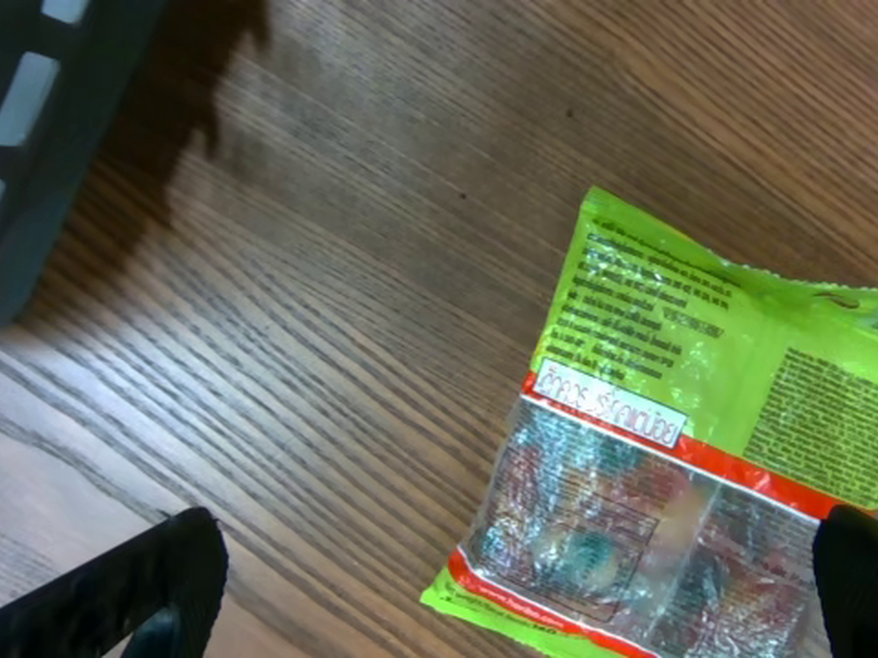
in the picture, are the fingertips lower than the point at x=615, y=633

no

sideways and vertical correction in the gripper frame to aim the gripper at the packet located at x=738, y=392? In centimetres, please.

6.8 right, then 2.8 down

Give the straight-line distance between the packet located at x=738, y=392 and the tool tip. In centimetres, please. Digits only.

11.6

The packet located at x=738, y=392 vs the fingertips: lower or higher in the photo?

higher

